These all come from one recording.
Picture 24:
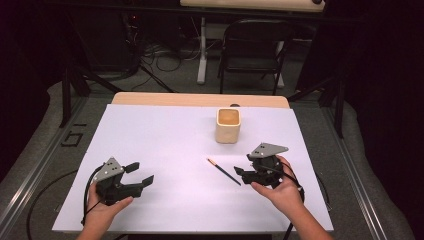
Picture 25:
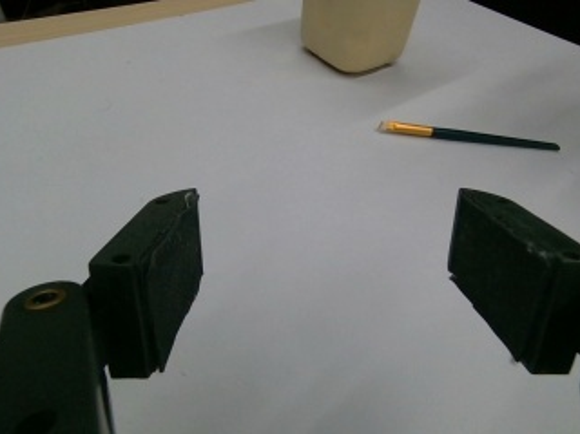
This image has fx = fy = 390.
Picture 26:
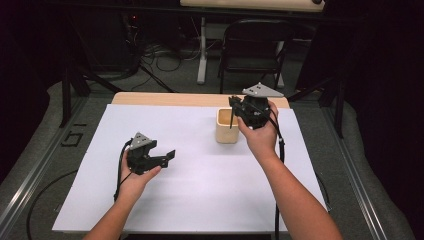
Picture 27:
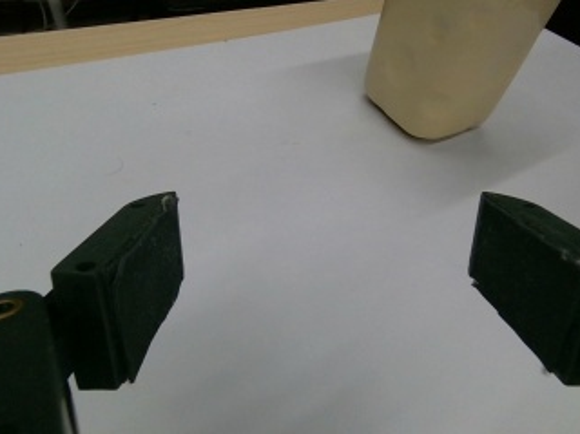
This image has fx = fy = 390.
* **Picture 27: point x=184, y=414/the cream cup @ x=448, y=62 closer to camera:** point x=184, y=414
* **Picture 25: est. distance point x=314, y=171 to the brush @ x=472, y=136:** 13.8 cm
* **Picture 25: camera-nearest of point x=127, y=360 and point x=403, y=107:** point x=127, y=360
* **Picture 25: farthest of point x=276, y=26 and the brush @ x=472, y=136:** point x=276, y=26
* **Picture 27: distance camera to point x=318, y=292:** 19.6 cm
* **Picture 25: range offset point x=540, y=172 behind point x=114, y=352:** 21.3 cm
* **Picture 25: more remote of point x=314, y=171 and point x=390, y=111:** point x=390, y=111
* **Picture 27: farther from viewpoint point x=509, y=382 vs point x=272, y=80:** point x=272, y=80
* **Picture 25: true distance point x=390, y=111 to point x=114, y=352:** 30.1 cm
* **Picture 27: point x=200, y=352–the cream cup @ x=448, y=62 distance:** 21.4 cm
